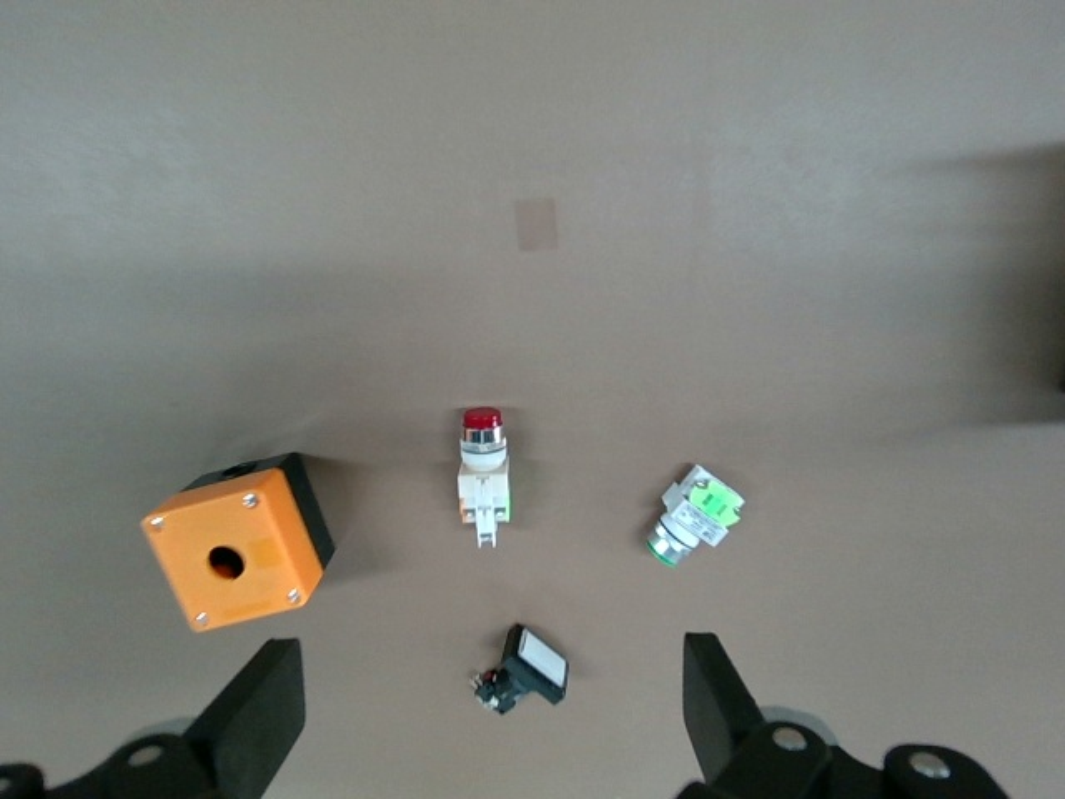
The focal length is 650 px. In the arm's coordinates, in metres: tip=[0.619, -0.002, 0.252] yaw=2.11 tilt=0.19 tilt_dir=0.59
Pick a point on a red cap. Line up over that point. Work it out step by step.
Red cap: pixel (478, 416)
Where the gripper would land: (516, 393)
Offset right in the image: about -0.022 m
Offset up in the image: about -0.008 m
Image right, in the arm's axes = (cos(yaw), sin(yaw)) = (cos(2.11), sin(2.11)) = (-0.513, 0.858)
Image up, in the arm's axes = (-sin(yaw), cos(yaw)) = (-0.858, -0.513)
Move = offset right * image right + offset up * image up = -0.022 * (-0.513, 0.858) + (-0.008) * (-0.858, -0.513) = (0.018, -0.015) m
Target = tip + move = (0.619, -0.002) + (0.018, -0.015) = (0.637, -0.017) m
Distance to move = sqrt(0.018^2 + (-0.015)^2) = 0.023 m
Lined up before moving (within 0.02 m)? 0.023 >= 0.02, so no
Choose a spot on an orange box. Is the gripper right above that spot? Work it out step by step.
Orange box: pixel (242, 541)
Where the gripper would land: (516, 393)
Offset right in the image: about -0.156 m
Offset up in the image: about -0.066 m
Image right, in the arm's axes = (cos(yaw), sin(yaw)) = (cos(2.11), sin(2.11)) = (-0.513, 0.858)
Image up, in the arm's axes = (-sin(yaw), cos(yaw)) = (-0.858, -0.513)
Move = offset right * image right + offset up * image up = -0.156 * (-0.513, 0.858) + (-0.066) * (-0.858, -0.513) = (0.137, -0.100) m
Target = tip + move = (0.619, -0.002) + (0.137, -0.100) = (0.756, -0.102) m
Distance to move = sqrt(0.137^2 + (-0.100)^2) = 0.170 m
Lined up (within 0.02 m)? 0.170 >= 0.02, so no
